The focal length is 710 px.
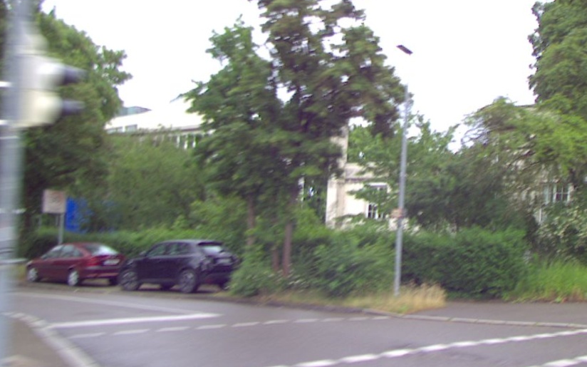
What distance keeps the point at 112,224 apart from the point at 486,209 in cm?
1739

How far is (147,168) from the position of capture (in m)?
31.1

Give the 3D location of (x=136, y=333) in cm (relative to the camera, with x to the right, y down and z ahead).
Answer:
(-224, 209, 1027)

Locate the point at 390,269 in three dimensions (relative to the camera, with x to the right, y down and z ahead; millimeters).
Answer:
(2338, 2004, 16880)

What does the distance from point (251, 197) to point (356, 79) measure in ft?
16.0

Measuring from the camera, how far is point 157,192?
36.1 meters

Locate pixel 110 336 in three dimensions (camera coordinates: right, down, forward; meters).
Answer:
(-2.53, 2.06, 9.94)

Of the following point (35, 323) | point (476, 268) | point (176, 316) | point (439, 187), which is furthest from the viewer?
point (439, 187)

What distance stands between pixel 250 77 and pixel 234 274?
4918 millimetres

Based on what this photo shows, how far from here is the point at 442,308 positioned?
15.3m

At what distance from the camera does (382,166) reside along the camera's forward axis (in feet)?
84.5

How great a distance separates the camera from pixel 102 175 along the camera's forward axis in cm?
2750

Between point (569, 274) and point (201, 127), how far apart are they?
1094 cm

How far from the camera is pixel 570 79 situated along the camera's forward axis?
21.9 meters

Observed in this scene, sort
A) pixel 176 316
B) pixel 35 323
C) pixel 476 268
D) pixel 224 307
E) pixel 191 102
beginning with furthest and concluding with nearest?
1. pixel 191 102
2. pixel 476 268
3. pixel 224 307
4. pixel 176 316
5. pixel 35 323

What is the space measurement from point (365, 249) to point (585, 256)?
20.8 feet

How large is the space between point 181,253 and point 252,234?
331 centimetres

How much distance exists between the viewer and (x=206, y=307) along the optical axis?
15179mm

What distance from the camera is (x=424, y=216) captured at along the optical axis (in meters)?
21.1

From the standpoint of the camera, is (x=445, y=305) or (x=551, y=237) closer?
(x=445, y=305)

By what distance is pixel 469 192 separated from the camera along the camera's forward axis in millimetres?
20504

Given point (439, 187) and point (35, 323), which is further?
point (439, 187)

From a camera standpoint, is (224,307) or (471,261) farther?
(471,261)
